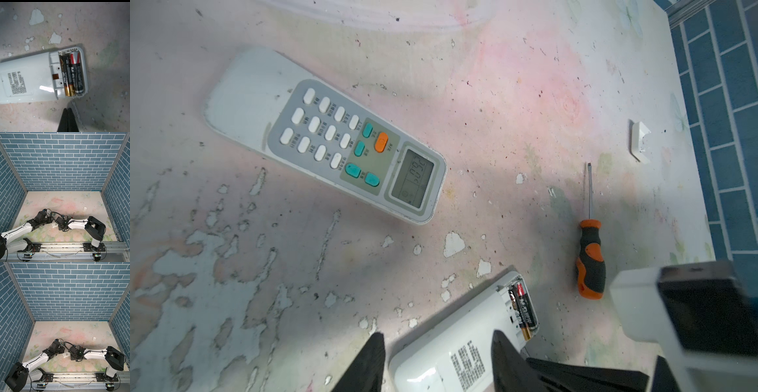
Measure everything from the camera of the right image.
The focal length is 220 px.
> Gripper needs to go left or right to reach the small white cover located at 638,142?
right
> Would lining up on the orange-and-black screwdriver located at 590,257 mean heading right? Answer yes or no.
yes
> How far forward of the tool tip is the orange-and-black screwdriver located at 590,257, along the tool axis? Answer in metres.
0.124 metres
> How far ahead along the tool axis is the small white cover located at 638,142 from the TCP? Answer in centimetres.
28.4 centimetres
